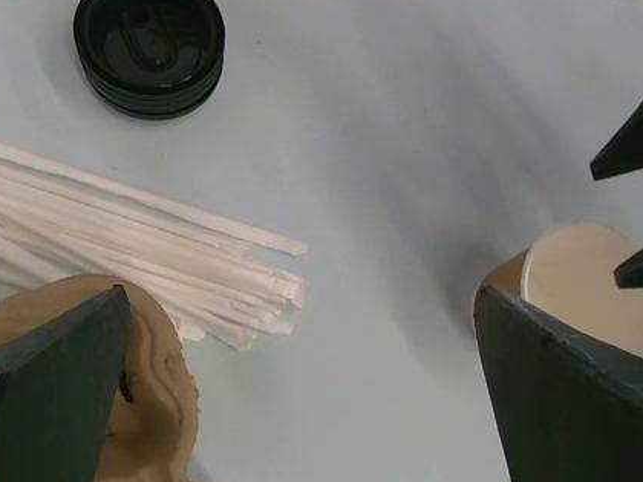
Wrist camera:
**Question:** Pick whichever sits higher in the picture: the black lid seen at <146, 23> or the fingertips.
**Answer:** the black lid seen at <146, 23>

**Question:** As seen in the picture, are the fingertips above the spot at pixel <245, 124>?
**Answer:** no

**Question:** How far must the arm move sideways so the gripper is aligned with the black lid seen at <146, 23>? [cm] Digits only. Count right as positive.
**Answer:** -10.0

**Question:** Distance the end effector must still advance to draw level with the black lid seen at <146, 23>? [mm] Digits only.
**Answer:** 264

